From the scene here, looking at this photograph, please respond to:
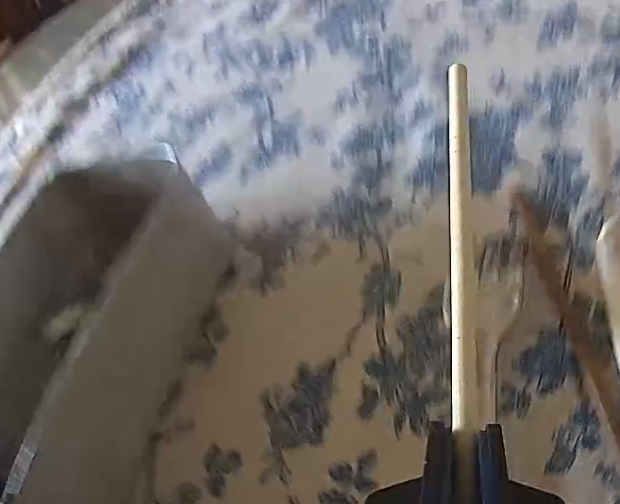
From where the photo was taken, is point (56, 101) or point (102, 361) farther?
point (56, 101)

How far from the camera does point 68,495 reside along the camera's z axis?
0.19 meters

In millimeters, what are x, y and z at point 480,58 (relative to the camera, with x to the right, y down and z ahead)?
(91, -111, 305)

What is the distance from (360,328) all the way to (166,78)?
336mm

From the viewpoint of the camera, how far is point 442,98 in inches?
11.47

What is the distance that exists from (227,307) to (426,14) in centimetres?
24.1

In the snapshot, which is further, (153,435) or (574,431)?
(153,435)

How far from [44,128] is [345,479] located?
49.3cm

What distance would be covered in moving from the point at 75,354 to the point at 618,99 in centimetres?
25.7

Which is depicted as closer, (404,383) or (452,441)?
(452,441)

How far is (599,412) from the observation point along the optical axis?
0.514 feet

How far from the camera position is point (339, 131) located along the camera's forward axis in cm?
30.8

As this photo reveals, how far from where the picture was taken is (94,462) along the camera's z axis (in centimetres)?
19.8

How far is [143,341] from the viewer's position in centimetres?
22.4

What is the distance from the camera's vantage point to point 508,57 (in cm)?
29.7

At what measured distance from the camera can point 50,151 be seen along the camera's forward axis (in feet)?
1.58

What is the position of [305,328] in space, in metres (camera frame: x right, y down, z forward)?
(-0.002, 0.030, 0.229)

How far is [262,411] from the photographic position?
212 mm

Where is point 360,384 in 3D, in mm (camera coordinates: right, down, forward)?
(17, 47, 201)

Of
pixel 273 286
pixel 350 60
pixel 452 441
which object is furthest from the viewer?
pixel 350 60

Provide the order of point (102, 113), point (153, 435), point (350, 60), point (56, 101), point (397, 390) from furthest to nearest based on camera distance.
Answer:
point (56, 101)
point (102, 113)
point (350, 60)
point (153, 435)
point (397, 390)

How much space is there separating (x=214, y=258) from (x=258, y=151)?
0.293 feet

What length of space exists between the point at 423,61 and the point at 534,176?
0.416 feet
